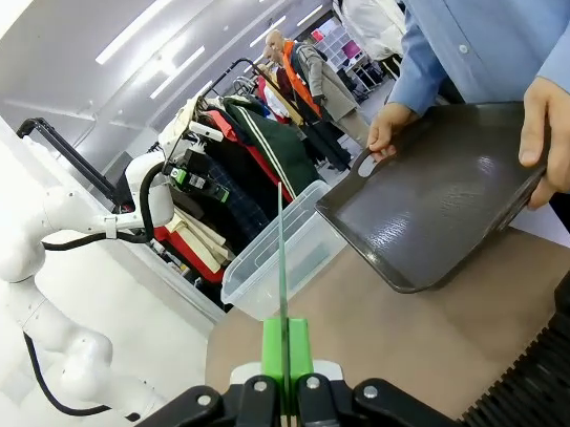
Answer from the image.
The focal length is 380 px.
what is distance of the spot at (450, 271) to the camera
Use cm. about 31 cm
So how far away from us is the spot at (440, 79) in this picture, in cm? about 62 cm
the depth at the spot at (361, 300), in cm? about 57 cm
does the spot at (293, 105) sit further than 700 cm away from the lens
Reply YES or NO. NO
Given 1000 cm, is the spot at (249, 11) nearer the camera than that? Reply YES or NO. YES
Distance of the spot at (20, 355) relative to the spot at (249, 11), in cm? about 492 cm
